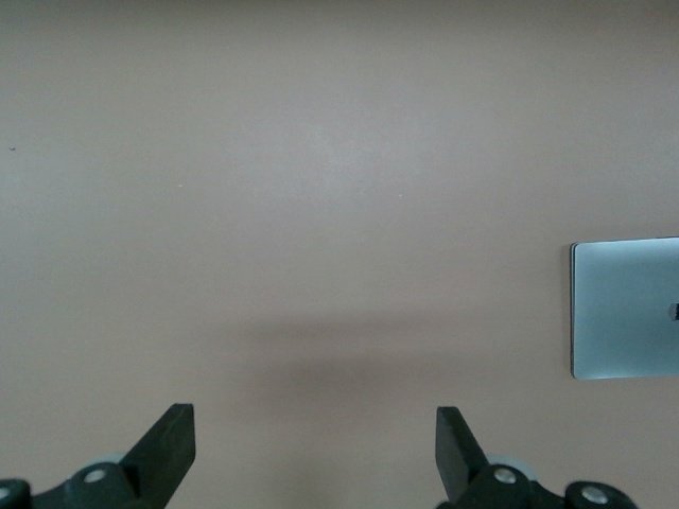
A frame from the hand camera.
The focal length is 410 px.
1. Estimate depth: the surface at (x=24, y=312).
I'd say 64.0 cm.
2. Quick one: depth of the surface at (x=538, y=162)?
About 60.1 cm.
3. How far from the surface at (x=156, y=301) is the surface at (x=337, y=34)?
Somewhere around 48.3 cm.
4. In this picture, how far from the camera is the surface at (x=337, y=34)?
Approximately 59.0 cm.
5. How much distance separates the camera from the surface at (x=156, y=301)?
63.3 cm, roughly.
6. What distance is the surface at (x=62, y=241) from the camera at?
About 62.8 cm from the camera.
7. How far is the surface at (x=524, y=168) from me, looking through this camera?
60.2 cm or so.
